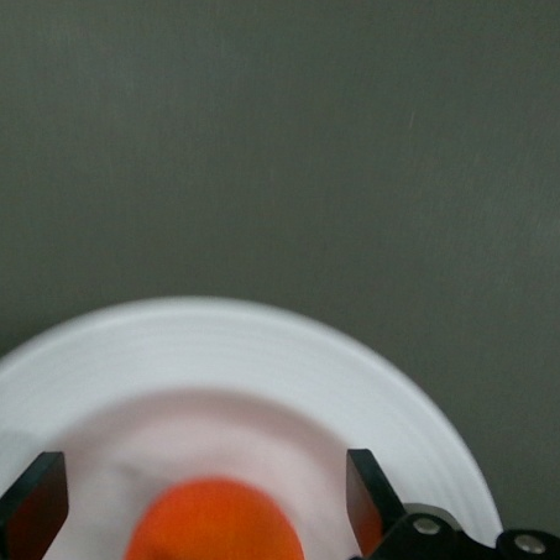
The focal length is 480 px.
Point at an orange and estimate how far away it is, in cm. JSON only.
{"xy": [214, 535], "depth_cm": 15.4}
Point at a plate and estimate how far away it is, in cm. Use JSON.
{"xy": [156, 393], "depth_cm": 17.5}
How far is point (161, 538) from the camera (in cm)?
15.7
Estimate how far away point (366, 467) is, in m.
0.135
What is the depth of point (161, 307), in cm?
16.6
